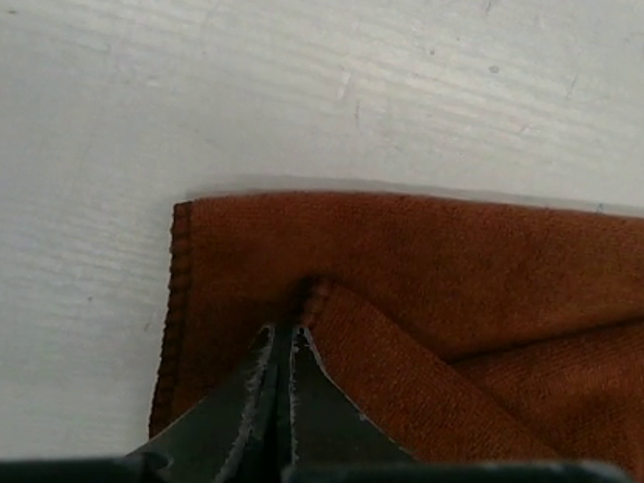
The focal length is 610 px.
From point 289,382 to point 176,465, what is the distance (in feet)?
0.118

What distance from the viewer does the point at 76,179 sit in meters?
0.154

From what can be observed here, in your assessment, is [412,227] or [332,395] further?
[412,227]

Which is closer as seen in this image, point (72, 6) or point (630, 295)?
point (72, 6)

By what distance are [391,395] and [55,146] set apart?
4.38 inches

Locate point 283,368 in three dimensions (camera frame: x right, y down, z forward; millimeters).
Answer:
(-7, 24, 113)

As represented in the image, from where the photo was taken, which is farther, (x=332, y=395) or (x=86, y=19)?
(x=86, y=19)

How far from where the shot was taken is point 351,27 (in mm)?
155

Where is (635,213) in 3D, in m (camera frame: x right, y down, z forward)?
(0.093, -0.008, 0.178)

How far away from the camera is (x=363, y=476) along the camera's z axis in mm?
33

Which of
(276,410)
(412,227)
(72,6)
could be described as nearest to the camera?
(276,410)

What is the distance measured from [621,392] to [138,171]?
15.5 centimetres

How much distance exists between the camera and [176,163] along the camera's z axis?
0.157m

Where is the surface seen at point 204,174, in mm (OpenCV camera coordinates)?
(-31, -17, 158)

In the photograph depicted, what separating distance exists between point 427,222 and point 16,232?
0.108 metres

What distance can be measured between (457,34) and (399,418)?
10.6 centimetres

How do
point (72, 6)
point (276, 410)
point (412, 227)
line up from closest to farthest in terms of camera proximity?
1. point (276, 410)
2. point (72, 6)
3. point (412, 227)

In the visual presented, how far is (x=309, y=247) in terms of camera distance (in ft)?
0.537

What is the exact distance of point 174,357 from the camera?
6.52 inches

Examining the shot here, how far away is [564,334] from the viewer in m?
0.181

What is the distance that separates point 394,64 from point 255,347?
82 mm

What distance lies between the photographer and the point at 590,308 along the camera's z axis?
0.179 meters

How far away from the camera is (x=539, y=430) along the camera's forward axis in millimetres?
181
